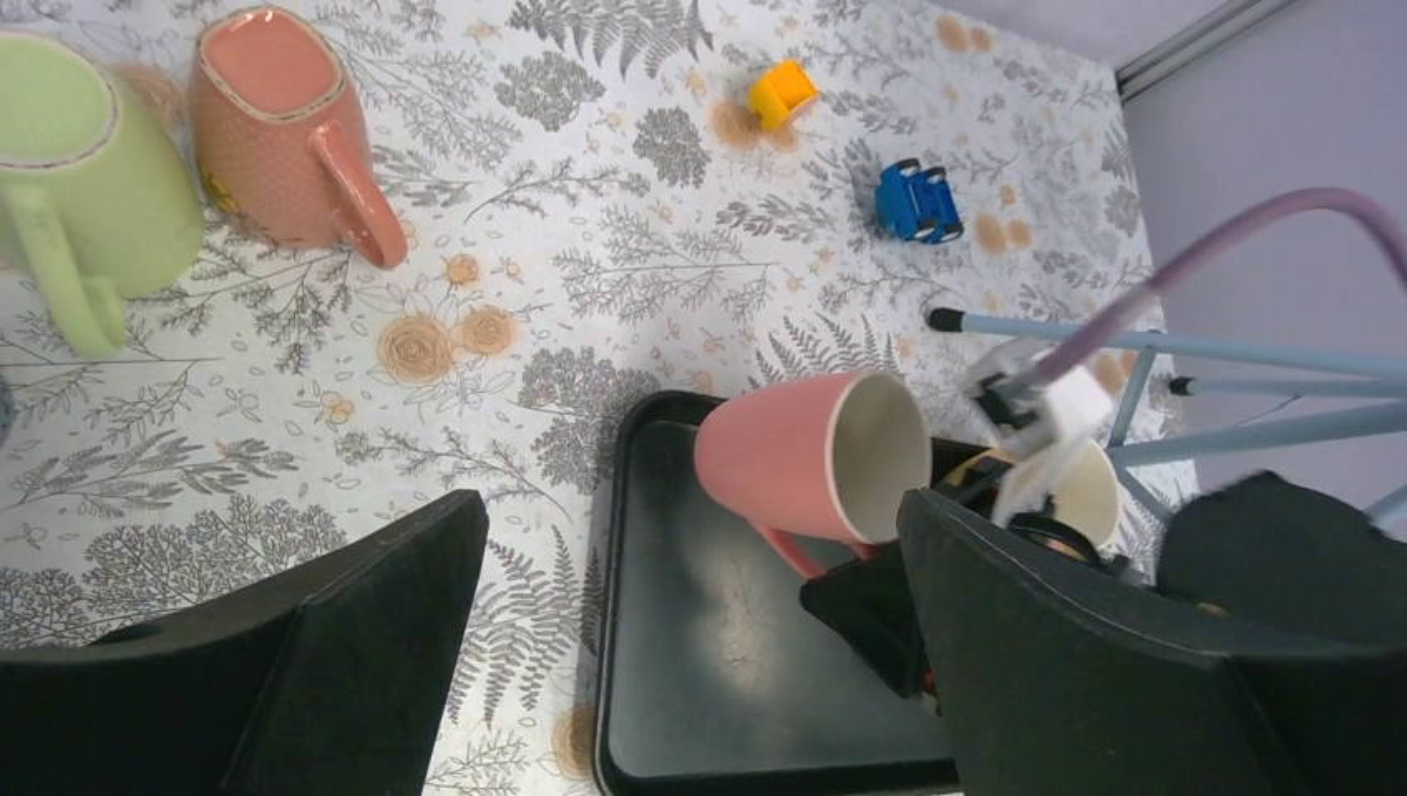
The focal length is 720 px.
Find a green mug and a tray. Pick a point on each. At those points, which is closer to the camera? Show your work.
Green mug: pixel (100, 203), depth ~ 27.6 cm
Tray: pixel (745, 708), depth ~ 44.2 cm
Comparison: 27.6 < 44.2
Closer: green mug
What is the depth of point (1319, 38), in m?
0.679
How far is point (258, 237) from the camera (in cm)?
37.1
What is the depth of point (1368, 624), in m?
0.176
